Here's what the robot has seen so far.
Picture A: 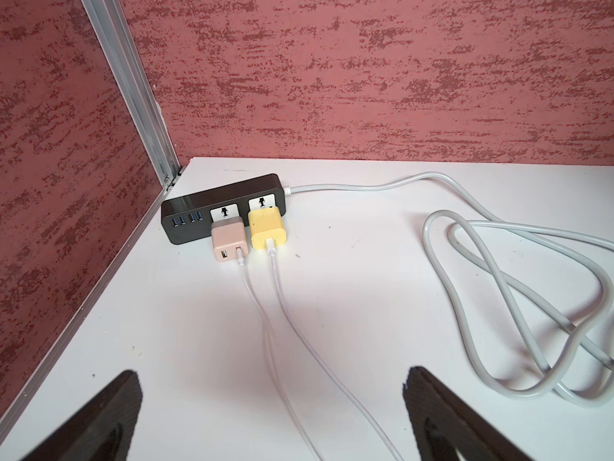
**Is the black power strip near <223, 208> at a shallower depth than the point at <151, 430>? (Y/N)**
N

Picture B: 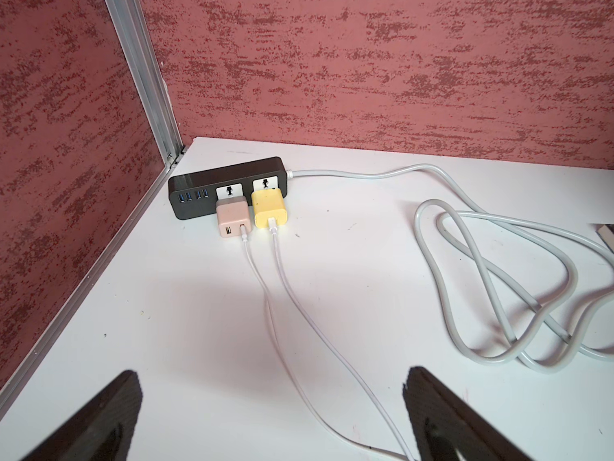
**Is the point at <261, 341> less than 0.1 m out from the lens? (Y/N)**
N

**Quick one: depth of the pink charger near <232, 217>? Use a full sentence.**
The pink charger near <232, 217> appears at a camera distance of 0.331 m.

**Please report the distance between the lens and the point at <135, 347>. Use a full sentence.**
The picture puts the point at <135, 347> at a depth of 0.250 m.

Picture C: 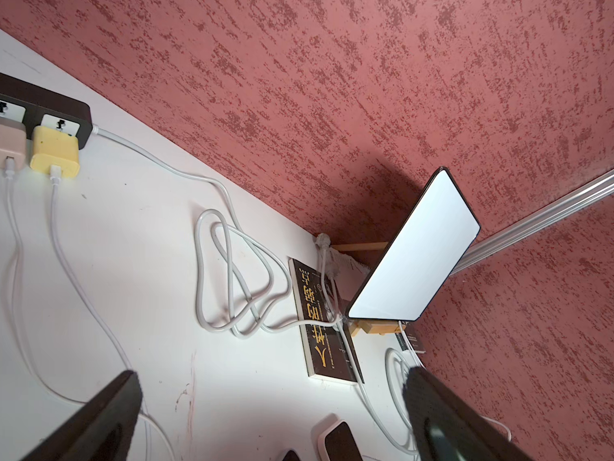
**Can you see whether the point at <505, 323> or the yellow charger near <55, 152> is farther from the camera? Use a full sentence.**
Measured from the camera, the farther of the point at <505, 323> and the yellow charger near <55, 152> is the point at <505, 323>.

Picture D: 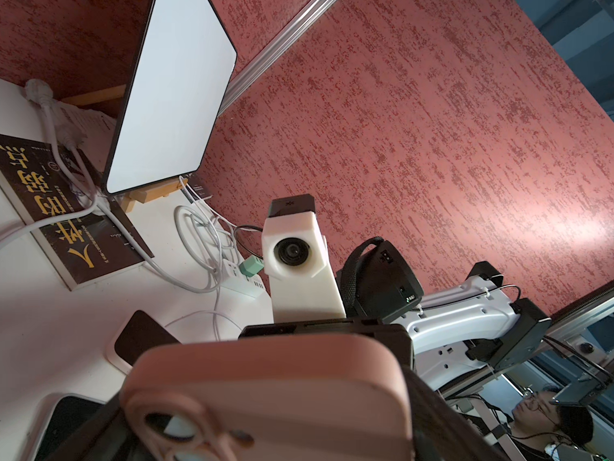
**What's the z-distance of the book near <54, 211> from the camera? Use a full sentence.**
The book near <54, 211> has a depth from the camera of 0.299 m.

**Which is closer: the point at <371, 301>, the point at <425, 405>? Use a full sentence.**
When the point at <371, 301> and the point at <425, 405> are compared by distance to the camera, the closer is the point at <425, 405>.

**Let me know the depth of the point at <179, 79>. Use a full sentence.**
In camera coordinates, the point at <179, 79> has a depth of 0.403 m.

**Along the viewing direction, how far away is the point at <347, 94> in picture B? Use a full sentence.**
The point at <347, 94> in picture B lies at roughly 0.421 m from the camera.

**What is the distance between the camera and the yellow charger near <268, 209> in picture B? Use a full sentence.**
From where the picture was taken, the yellow charger near <268, 209> in picture B is about 0.343 m away.

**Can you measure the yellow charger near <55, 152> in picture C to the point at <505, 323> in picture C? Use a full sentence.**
Measured in 3D, the distance from the yellow charger near <55, 152> in picture C to the point at <505, 323> in picture C is 0.995 m.

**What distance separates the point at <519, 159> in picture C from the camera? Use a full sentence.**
The picture puts the point at <519, 159> in picture C at a depth of 0.664 m.

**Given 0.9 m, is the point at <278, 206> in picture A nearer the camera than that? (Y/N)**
Y

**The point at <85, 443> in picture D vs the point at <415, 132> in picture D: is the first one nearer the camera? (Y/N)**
Y

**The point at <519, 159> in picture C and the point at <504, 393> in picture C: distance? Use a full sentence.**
The point at <519, 159> in picture C and the point at <504, 393> in picture C sit about 0.527 m from each other.

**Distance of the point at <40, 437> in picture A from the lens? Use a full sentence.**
The point at <40, 437> in picture A sits 0.203 m from the camera.

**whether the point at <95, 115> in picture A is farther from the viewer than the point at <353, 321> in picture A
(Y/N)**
Y

